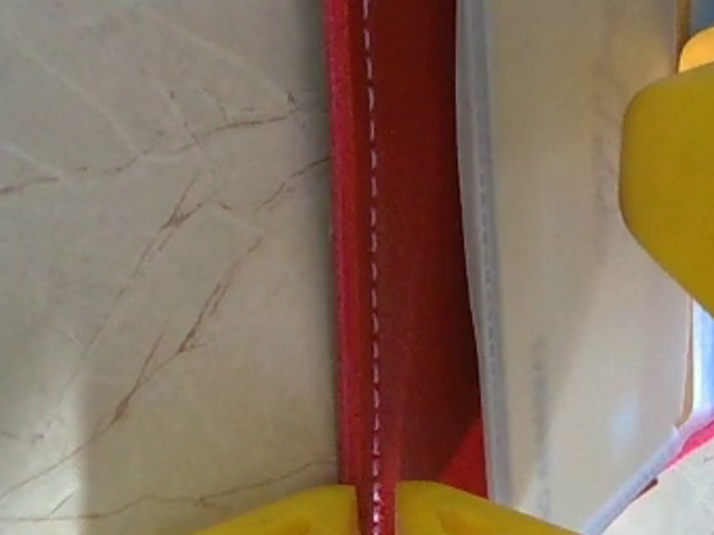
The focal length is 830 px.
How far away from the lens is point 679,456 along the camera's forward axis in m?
0.14

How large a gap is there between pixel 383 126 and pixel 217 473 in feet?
0.13

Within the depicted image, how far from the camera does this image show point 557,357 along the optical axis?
0.328 ft

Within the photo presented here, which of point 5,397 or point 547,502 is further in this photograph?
point 547,502

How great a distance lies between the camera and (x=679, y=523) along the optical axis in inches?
5.80

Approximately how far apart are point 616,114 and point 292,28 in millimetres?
45

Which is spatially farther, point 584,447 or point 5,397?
point 584,447

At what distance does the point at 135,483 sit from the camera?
80 millimetres

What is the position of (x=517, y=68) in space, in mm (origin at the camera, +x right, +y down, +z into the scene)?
(17, -22, 88)

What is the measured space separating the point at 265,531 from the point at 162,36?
47 mm

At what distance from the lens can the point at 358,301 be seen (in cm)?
8.9

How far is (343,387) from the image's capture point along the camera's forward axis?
92 mm

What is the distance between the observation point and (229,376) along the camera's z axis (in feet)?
0.28

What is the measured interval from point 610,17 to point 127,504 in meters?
0.08

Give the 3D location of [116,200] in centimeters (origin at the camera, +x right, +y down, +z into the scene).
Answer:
(-2.1, -0.6, 7.3)

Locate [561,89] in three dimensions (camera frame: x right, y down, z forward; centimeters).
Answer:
(2.4, -2.1, 9.4)

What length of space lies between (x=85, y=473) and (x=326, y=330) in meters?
0.03

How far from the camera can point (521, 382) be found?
9.6 centimetres

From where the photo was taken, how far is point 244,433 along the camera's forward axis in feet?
0.28

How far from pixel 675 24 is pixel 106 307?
0.08 m
